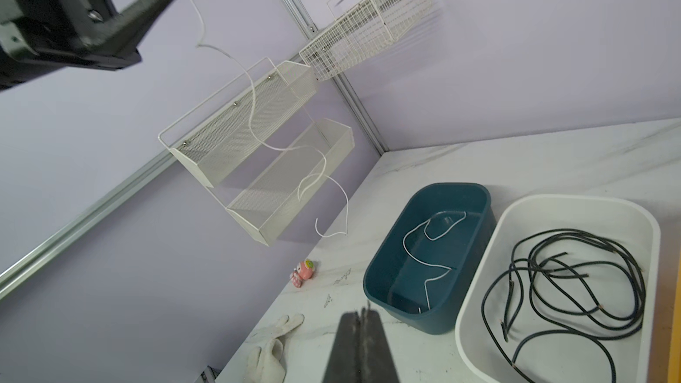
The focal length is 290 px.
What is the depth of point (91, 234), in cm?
54.8
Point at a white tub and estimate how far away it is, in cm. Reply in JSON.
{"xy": [566, 364], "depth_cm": 31.5}
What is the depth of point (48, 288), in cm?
51.2
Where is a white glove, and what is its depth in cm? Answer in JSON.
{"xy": [264, 371], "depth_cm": 51.8}
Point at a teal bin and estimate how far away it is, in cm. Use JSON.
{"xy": [444, 202], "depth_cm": 57.8}
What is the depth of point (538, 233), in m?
0.425
